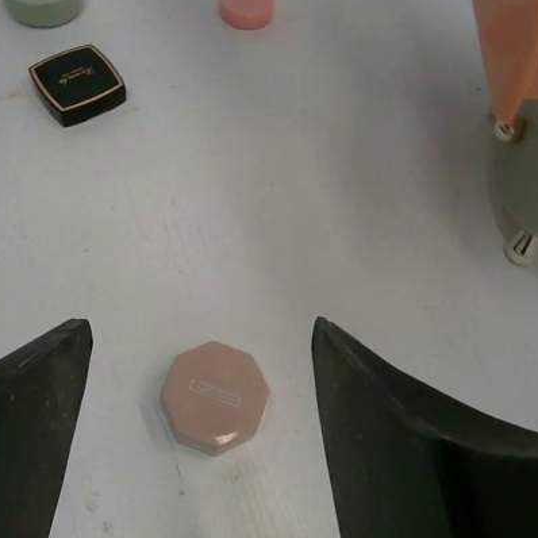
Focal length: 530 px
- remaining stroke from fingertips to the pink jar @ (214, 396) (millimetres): 66
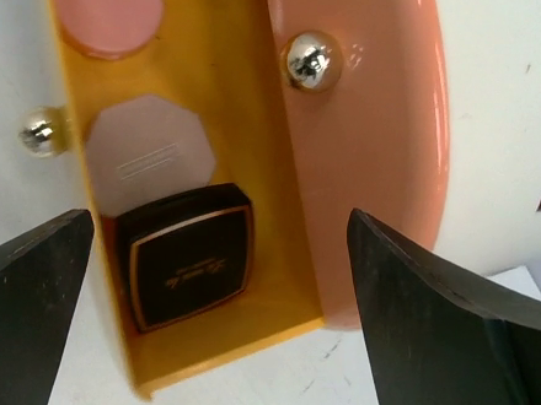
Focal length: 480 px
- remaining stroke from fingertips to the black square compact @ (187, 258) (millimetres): 27
